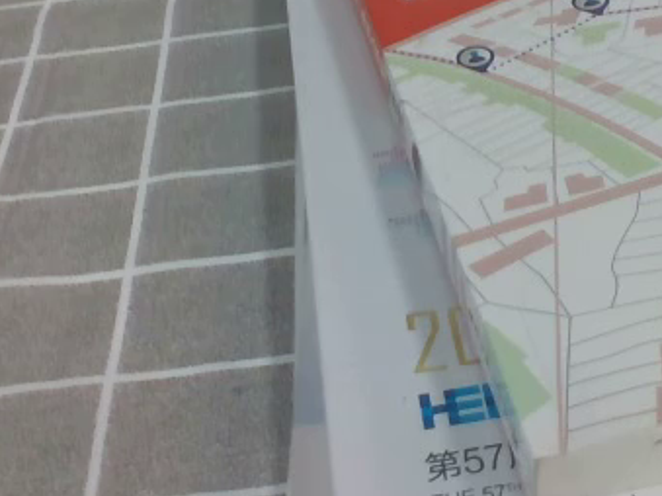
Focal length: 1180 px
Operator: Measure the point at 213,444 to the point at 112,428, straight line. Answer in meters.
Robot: ~0.027 m.
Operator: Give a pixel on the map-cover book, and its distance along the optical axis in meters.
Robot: 643,159, 0.282 m
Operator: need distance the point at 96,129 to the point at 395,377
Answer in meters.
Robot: ~0.166 m.
